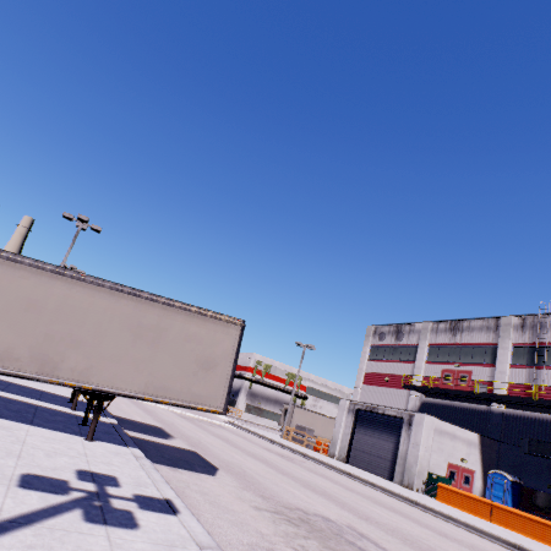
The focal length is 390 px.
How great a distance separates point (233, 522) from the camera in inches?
303

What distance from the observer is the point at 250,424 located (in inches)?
2186

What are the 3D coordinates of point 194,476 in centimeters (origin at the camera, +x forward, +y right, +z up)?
(1059, -228, -562)

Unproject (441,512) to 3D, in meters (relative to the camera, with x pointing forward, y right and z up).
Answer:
(18.63, 7.75, -11.21)

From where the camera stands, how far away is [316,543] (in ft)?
26.7

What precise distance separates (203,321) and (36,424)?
16.5 feet

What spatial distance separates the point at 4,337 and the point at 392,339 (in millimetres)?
40037

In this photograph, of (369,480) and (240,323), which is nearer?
(240,323)

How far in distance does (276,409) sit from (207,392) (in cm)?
6117

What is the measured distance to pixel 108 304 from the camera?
33.2ft

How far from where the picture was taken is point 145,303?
10611mm

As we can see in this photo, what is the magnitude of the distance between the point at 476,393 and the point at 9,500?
104 feet

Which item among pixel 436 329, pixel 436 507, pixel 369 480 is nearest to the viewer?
pixel 436 507

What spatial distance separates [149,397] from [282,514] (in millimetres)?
4475

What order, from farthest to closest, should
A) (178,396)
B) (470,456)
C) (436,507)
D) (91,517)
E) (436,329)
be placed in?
(436,329) → (470,456) → (436,507) → (178,396) → (91,517)

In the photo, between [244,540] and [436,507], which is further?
[436,507]

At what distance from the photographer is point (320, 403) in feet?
241

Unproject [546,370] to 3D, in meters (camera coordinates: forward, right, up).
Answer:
(29.58, 19.61, -7.00)

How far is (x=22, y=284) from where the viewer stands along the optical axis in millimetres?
9222

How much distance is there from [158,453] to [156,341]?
4323 millimetres

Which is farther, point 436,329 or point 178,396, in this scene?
point 436,329

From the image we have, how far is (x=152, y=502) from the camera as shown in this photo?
21.0 feet

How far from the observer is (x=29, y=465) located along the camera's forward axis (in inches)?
245
